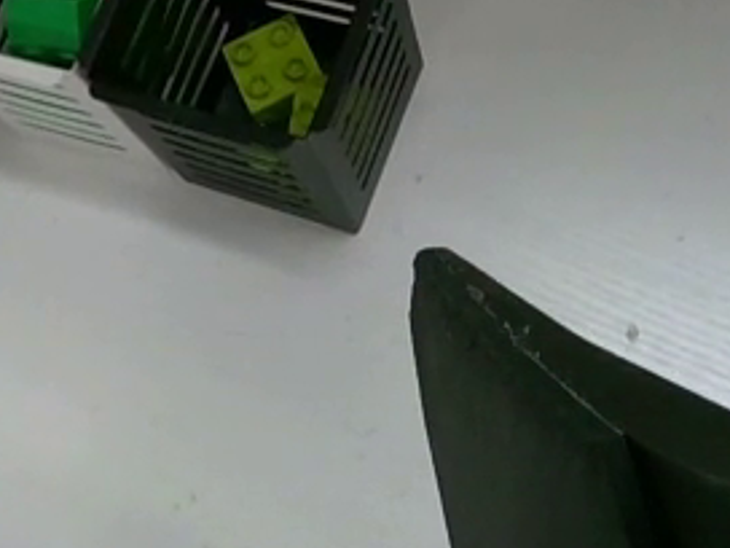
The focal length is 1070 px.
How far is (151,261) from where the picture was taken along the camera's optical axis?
1.364 feet

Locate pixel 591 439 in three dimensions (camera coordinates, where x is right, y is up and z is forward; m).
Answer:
(0.017, -0.013, 0.089)

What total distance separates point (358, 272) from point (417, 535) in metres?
0.094

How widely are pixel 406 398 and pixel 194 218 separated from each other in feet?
0.352

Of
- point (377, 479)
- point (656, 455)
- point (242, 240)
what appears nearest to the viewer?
point (656, 455)

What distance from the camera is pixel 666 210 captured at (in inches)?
15.46

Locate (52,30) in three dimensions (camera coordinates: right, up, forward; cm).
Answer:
(-11.4, 8.9, 37.2)

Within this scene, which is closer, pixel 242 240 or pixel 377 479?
pixel 377 479

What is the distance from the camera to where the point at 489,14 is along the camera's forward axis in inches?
16.48

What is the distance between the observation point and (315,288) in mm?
404

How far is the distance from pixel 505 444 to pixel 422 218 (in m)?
0.296

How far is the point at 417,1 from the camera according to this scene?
42.5 cm

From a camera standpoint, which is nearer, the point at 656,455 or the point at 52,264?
the point at 656,455

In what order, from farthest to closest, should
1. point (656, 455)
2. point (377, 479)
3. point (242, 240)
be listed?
point (242, 240), point (377, 479), point (656, 455)

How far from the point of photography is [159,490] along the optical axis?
396 mm

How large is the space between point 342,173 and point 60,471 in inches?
6.36

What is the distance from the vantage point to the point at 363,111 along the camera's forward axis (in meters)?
0.353

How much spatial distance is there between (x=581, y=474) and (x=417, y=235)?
0.314 m

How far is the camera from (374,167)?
15.63 inches

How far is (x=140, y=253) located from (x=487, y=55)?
156 millimetres

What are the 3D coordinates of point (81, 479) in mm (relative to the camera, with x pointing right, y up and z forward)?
(-107, -77, 400)

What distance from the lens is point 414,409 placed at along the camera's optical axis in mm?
390
